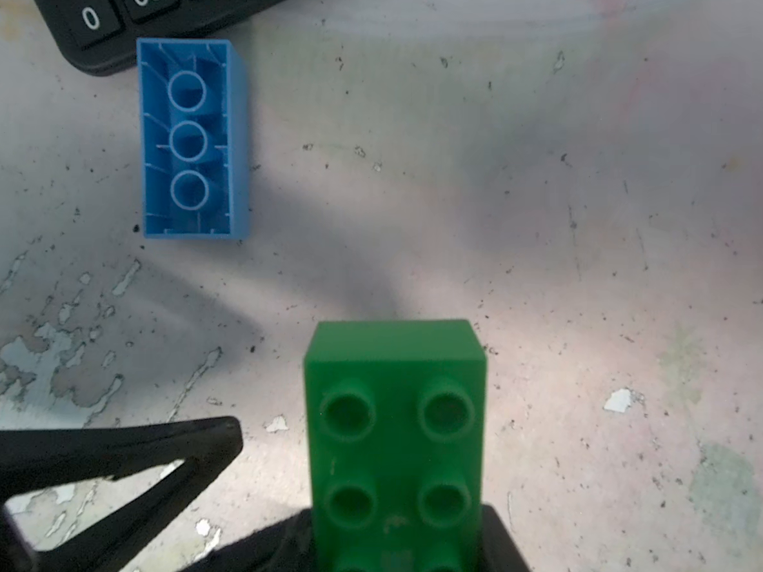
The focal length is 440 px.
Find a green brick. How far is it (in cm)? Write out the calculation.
Location: (429, 417)
Endpoints: (311, 485), (480, 485)
Size in pixels = 480 - 311 = 169 px
Actual size: about 3.0 cm
Distance = focal length * actual size / size in pixels = 440 * 3.0 / 169 = 7.8 cm
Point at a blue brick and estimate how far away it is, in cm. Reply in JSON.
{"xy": [193, 73], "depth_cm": 15.3}
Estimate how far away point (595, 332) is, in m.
0.186
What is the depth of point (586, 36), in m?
0.179
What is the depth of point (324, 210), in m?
0.178
